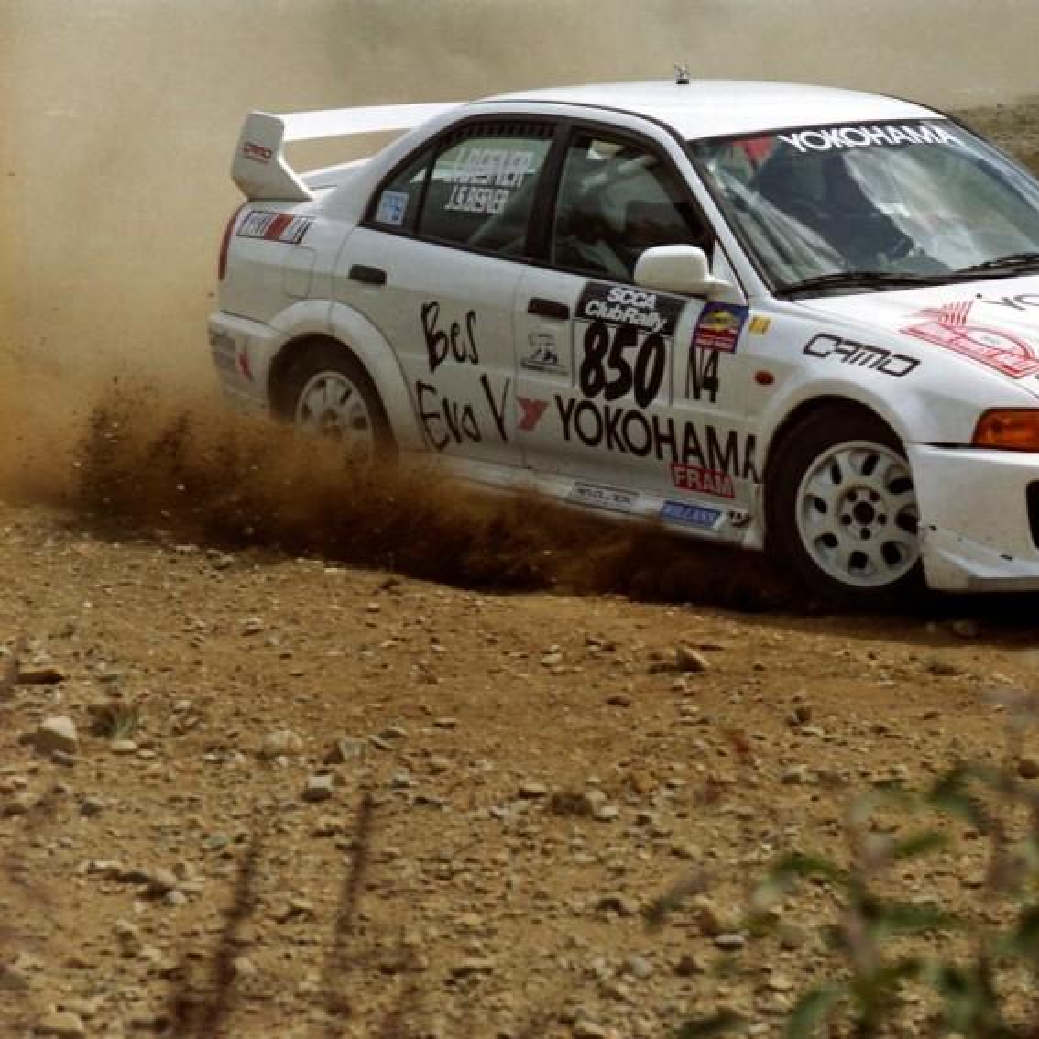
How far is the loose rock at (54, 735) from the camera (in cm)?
1307.8
